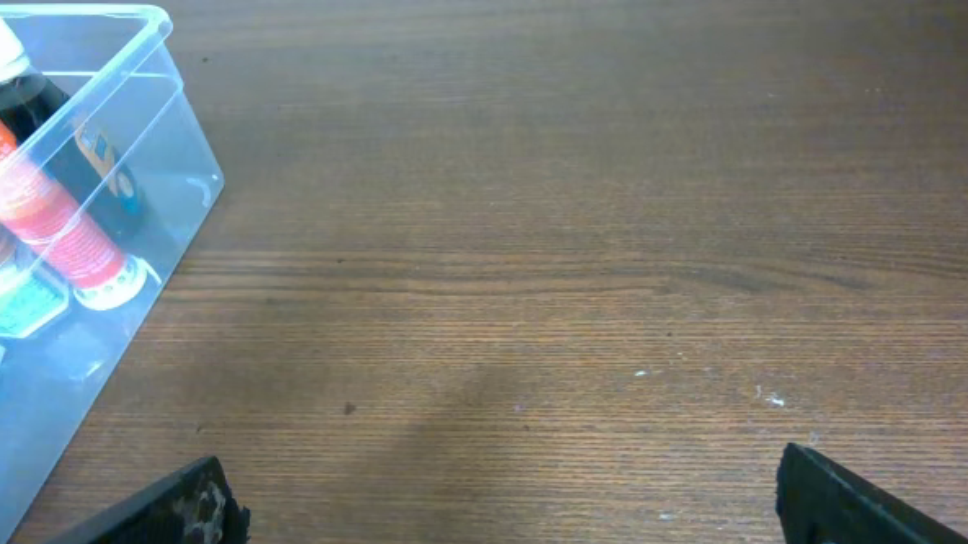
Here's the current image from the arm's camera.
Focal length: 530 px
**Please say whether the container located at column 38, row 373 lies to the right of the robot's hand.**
no

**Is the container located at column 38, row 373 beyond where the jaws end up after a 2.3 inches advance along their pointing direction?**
yes

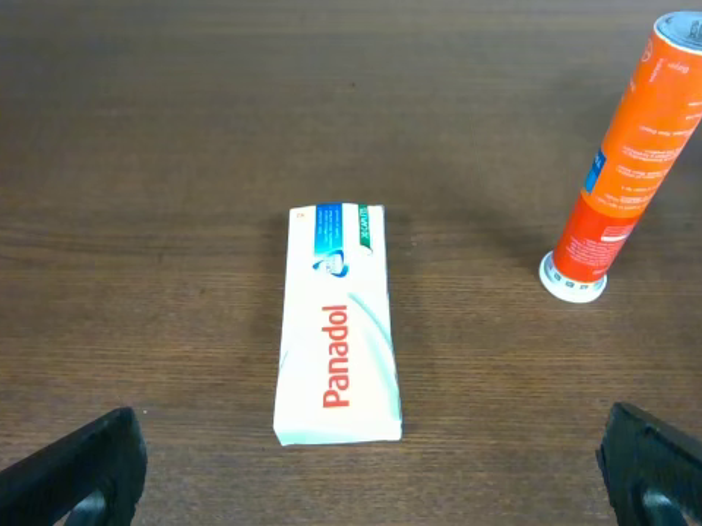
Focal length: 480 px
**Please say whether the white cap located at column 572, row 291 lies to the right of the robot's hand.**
yes

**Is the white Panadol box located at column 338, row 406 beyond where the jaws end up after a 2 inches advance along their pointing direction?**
yes

